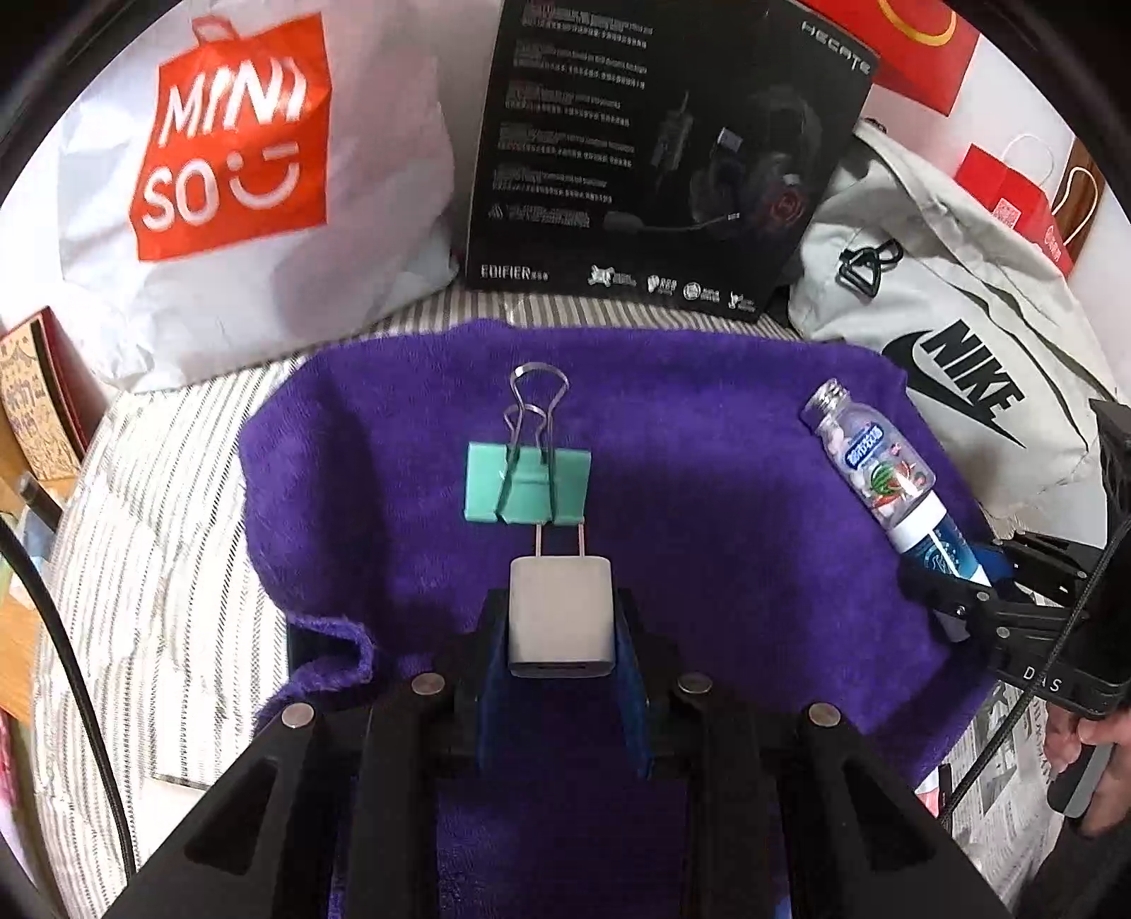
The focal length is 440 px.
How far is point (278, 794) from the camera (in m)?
0.04
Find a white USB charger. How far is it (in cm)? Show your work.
Position in the image: (559, 594)
Edges: (510, 600), (613, 600)
Span in pixels = 613 - 510 = 103 px
True span ≈ 2.5 cm
Depth = focal length × true span / span in pixels = 440 × 2.5 / 103 = 10.7 cm
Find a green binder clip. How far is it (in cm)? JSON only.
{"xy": [516, 483], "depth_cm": 14.4}
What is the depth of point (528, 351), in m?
0.16
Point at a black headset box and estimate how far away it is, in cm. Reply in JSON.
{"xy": [661, 148], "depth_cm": 16.9}
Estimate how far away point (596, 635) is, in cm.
9.9
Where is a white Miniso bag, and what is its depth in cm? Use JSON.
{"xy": [273, 199], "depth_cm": 9.9}
